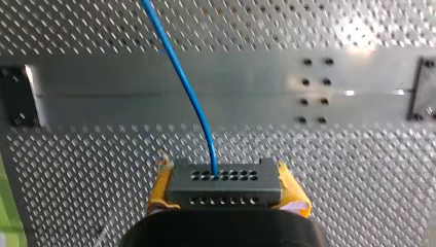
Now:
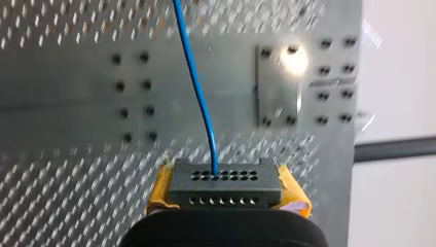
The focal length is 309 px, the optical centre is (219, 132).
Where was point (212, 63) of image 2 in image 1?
[383, 65]
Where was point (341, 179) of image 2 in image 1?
out of view
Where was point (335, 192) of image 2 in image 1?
out of view
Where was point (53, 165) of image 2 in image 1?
[242, 136]
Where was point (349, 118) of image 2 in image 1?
out of view
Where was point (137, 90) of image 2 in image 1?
[317, 83]
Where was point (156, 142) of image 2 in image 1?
[323, 125]
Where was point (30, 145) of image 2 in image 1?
[228, 120]
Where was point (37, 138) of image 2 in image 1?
[234, 115]
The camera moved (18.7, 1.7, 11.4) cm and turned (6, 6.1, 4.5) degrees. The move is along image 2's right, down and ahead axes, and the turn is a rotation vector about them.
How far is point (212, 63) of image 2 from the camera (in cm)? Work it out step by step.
In image 1: (383, 65)
Lens distortion: small
Corrected for the turn = (383, 65) rotated by (-6, -6.1, -4.5) degrees = (336, 90)
Parallax in x = 336 - 212 = 124 px
Pixels from centre = 336 - 219 = 117 px
Depth = (focal length * move right - pixels from centre * move ahead) / parallax = (309 * 18.7 - 117 * 11.4) / 124 = (5778.3 - 1333.8) / 124 = 4444.5 / 124 = 35.8 cm
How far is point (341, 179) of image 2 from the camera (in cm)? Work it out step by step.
In image 1: out of view, so can't triangulate
Depth by eye ≈ 41.3 cm
